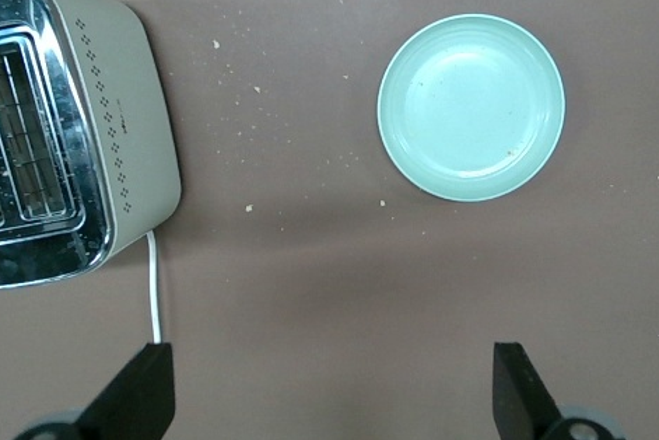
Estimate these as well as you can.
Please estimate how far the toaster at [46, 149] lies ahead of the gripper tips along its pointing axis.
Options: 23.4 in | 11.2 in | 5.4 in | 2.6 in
11.2 in

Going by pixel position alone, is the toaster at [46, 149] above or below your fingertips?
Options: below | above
above

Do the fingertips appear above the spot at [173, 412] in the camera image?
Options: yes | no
yes

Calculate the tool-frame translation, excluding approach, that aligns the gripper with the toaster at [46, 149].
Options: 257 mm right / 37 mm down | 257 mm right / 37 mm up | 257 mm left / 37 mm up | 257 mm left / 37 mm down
257 mm left / 37 mm up

